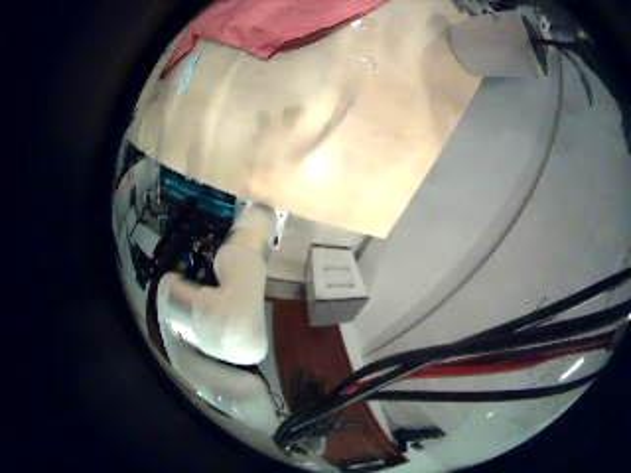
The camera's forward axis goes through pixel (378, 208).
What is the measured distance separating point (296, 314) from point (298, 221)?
89.2cm

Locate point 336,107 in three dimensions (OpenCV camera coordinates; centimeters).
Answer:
(-7.8, -18.6, 23.4)

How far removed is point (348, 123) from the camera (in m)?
0.257

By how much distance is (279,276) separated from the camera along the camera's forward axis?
1.325 meters

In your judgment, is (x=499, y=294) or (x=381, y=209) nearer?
(x=381, y=209)

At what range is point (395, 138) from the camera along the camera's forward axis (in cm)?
30.7

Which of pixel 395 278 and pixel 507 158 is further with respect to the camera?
pixel 395 278

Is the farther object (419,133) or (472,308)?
(472,308)

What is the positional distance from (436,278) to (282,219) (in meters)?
0.780

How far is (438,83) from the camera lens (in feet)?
0.881

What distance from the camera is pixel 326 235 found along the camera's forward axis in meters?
1.271

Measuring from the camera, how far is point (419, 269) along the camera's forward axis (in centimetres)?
84.2

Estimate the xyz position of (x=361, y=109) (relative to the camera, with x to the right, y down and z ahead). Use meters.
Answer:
(-0.032, -0.191, 0.252)

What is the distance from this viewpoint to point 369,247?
1276mm

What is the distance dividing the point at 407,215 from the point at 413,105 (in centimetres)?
80.5

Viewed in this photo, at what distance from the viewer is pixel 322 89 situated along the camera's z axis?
0.208 metres

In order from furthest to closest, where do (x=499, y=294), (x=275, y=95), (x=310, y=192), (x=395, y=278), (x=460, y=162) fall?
1. (x=395, y=278)
2. (x=460, y=162)
3. (x=499, y=294)
4. (x=310, y=192)
5. (x=275, y=95)

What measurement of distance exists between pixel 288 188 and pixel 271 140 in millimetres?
100

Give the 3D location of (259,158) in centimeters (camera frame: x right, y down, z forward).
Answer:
(-22.5, -9.4, 22.3)

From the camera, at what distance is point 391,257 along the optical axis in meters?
1.044

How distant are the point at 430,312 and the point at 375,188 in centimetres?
78.1

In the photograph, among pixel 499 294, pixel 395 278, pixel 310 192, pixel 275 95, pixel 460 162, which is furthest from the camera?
pixel 395 278

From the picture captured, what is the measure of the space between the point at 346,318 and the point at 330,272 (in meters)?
0.456
